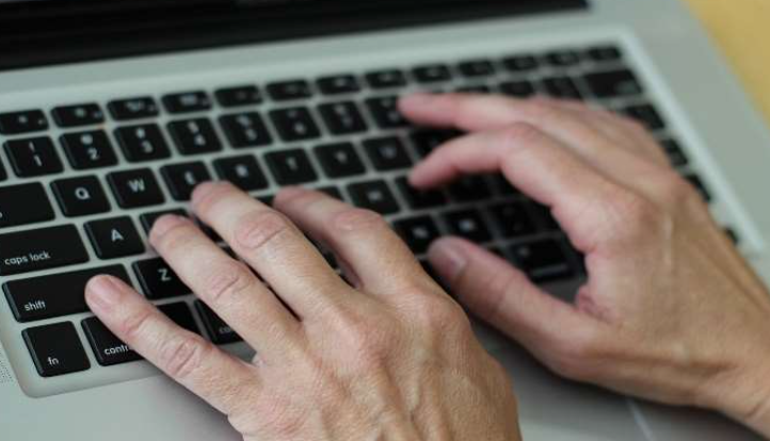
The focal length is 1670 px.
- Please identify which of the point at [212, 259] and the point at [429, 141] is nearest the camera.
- The point at [212, 259].
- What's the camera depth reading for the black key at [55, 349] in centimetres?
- 43.8 cm.
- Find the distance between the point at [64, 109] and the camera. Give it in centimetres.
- 48.2 cm.
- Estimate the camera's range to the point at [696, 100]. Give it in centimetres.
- 57.2 cm.
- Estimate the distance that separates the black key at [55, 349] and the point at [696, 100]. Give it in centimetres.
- 24.7 cm.
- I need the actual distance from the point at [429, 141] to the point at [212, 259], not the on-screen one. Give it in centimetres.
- 11.1 cm.
